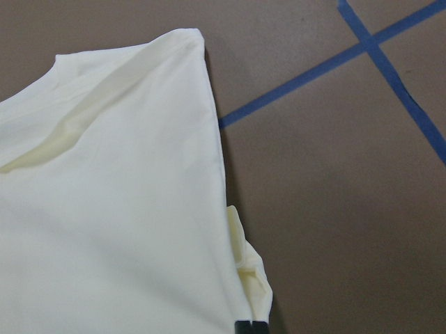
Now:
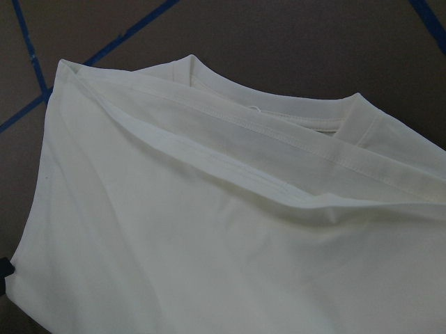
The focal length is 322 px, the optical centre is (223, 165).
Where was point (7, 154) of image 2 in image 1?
out of view
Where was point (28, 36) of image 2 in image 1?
out of view
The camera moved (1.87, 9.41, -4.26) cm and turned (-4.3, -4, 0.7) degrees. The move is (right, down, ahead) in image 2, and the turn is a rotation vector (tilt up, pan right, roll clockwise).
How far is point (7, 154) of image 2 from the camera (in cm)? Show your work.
In image 1: out of view, so can't triangulate
Estimated depth ≈ 42.8 cm
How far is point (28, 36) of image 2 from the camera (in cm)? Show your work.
In image 1: out of view, so can't triangulate
Estimated depth ≈ 43.0 cm
